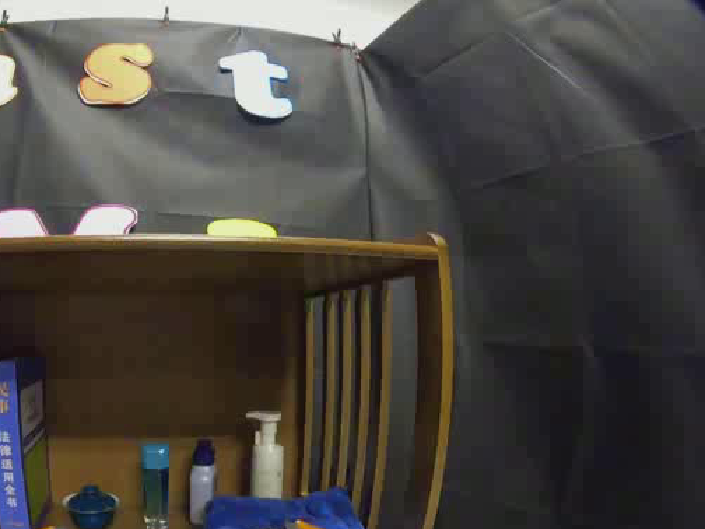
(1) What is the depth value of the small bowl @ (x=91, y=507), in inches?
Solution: 16.4 inches
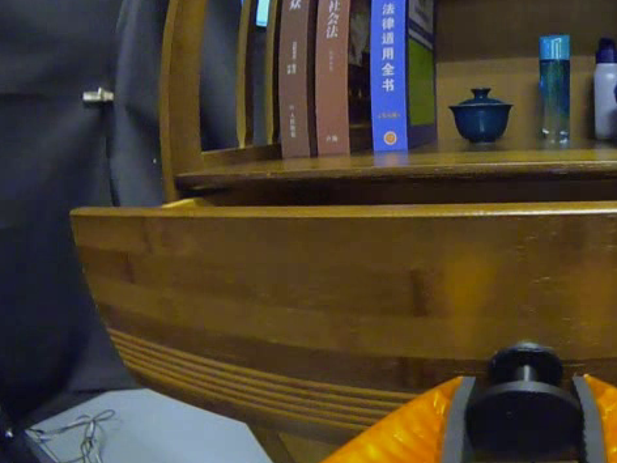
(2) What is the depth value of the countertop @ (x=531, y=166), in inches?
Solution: 8.0 inches
